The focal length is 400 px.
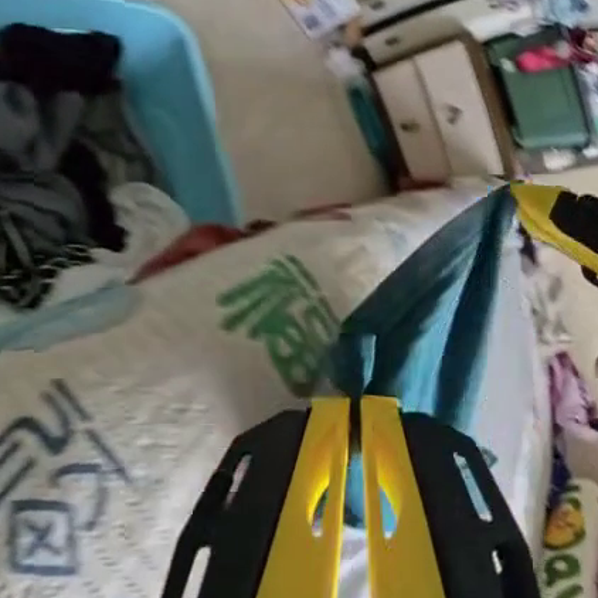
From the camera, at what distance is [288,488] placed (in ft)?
0.27

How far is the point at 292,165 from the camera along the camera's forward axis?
1.19 meters

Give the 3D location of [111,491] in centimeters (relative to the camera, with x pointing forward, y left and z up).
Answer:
(15.3, 8.7, -8.0)

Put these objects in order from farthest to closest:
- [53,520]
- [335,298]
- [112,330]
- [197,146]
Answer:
1. [197,146]
2. [335,298]
3. [112,330]
4. [53,520]

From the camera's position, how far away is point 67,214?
45.8cm

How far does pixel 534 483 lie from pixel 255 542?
145.1 cm

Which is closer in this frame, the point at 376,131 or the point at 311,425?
the point at 311,425

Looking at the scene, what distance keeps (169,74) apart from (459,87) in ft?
3.77

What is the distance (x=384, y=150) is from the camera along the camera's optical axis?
5.111 feet

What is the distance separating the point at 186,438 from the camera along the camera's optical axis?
19.2cm

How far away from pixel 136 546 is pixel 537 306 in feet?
5.23

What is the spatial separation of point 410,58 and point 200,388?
155.9 cm

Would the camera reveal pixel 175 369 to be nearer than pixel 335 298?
Yes

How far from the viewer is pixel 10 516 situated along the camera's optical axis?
12.0cm

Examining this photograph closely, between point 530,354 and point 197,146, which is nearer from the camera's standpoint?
point 197,146

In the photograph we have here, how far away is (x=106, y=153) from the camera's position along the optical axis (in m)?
0.59

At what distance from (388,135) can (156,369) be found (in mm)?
1569

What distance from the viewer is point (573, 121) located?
128.3 cm

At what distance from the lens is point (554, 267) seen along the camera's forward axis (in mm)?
1509

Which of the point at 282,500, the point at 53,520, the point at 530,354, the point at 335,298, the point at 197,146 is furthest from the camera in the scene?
the point at 530,354

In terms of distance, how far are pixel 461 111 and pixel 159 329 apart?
4.769 feet

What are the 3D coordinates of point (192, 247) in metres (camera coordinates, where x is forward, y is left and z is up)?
(0.443, 0.119, 0.060)

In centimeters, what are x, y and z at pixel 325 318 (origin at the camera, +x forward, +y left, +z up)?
(31.7, -2.1, -1.5)
